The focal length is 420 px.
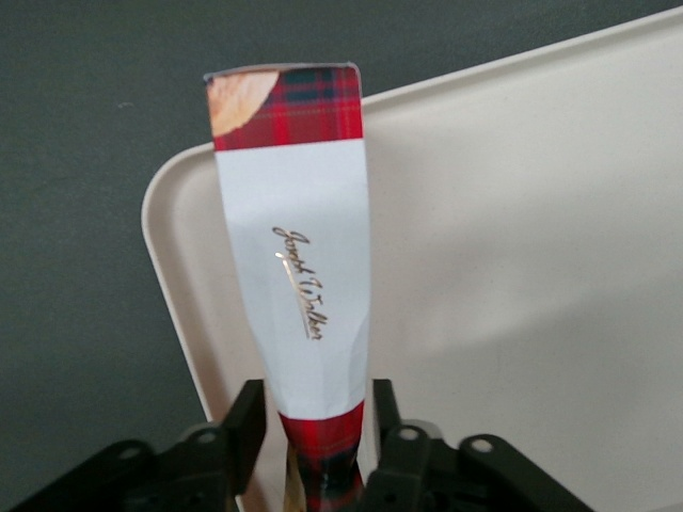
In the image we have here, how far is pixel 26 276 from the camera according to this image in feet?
0.657

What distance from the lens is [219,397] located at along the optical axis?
0.205 m

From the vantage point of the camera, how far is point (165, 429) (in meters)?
0.212

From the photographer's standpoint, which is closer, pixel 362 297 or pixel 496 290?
pixel 362 297

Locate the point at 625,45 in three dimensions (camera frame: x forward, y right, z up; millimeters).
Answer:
(194, 132, 102)

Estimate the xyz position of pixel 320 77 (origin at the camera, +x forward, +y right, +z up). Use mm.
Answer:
(94, -5, 42)

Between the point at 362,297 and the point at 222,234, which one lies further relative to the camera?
the point at 222,234

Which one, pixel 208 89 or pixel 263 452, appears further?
pixel 263 452

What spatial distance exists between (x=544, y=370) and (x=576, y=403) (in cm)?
2.6

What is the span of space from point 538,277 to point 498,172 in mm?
56

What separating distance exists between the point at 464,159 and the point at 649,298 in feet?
0.394

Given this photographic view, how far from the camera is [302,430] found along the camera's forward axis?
0.391ft

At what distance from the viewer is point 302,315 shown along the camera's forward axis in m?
0.108

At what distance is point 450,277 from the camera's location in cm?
20.4

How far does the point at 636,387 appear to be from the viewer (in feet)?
0.710

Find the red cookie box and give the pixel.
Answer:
(304, 266)

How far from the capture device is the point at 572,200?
202 millimetres

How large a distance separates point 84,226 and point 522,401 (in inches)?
9.27
